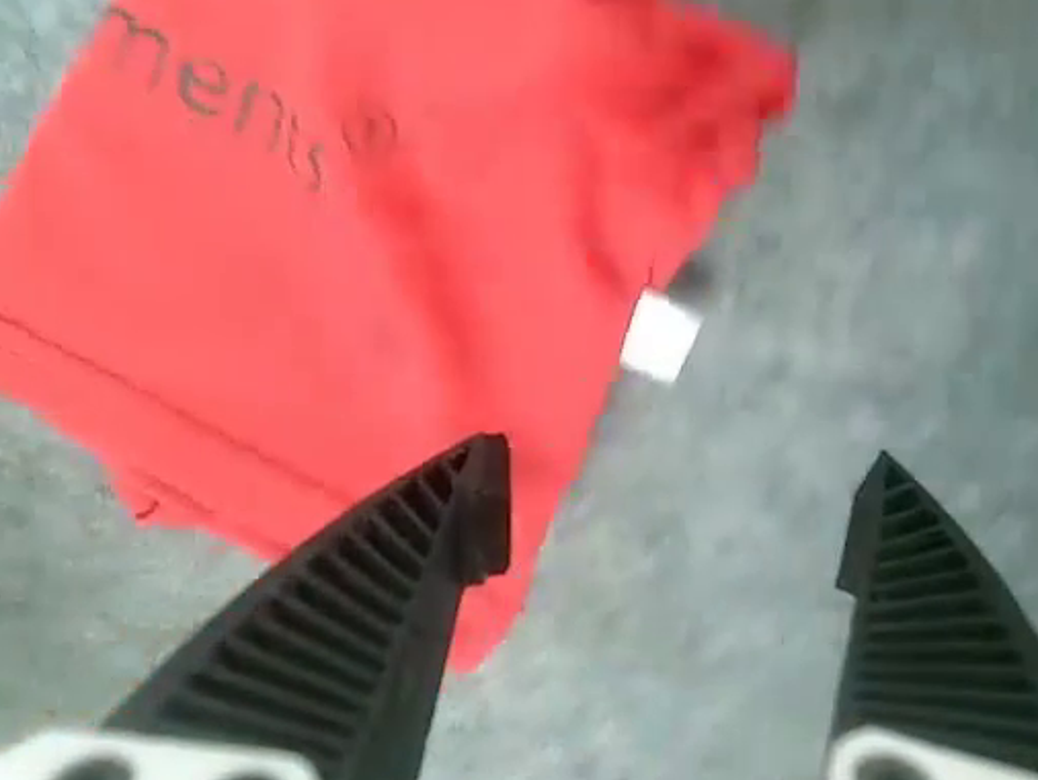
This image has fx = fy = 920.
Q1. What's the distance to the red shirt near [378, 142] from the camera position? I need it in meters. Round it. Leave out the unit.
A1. 0.22

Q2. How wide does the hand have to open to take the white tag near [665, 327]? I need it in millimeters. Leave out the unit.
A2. 16

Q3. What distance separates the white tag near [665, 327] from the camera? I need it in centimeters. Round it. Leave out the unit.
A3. 22

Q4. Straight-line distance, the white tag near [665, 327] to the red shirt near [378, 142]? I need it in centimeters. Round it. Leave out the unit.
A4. 8

